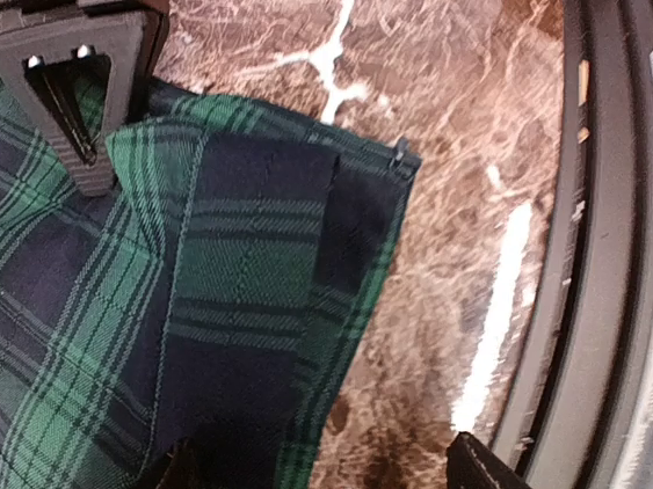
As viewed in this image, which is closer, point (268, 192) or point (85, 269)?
point (268, 192)

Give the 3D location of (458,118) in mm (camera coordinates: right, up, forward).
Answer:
(56, 53, 156)

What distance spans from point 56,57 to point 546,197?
0.19 m

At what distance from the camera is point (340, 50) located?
173 mm

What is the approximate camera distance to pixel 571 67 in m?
0.16

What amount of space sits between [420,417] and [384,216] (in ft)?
0.23

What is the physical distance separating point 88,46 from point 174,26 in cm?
10.6

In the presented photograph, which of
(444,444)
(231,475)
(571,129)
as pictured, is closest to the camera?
(231,475)

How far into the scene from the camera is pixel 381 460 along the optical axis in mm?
123

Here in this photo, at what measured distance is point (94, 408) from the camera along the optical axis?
11.5 cm

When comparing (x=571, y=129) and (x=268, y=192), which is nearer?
(x=268, y=192)

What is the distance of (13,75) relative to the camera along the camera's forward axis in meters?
0.10

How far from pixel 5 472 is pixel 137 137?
0.460ft

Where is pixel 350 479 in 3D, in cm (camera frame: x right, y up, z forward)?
(0.9, -8.2, 12.2)

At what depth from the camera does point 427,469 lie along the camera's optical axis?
0.12 m

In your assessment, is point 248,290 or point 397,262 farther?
point 397,262

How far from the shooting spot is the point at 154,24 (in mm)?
117

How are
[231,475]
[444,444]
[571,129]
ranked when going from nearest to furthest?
[231,475] → [444,444] → [571,129]

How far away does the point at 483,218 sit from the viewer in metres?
0.14

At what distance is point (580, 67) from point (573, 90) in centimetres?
1.8

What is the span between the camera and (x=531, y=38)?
16.5 cm

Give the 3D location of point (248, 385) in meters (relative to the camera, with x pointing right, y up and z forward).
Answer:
(-0.021, -0.038, 0.102)

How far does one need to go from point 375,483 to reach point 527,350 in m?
0.07
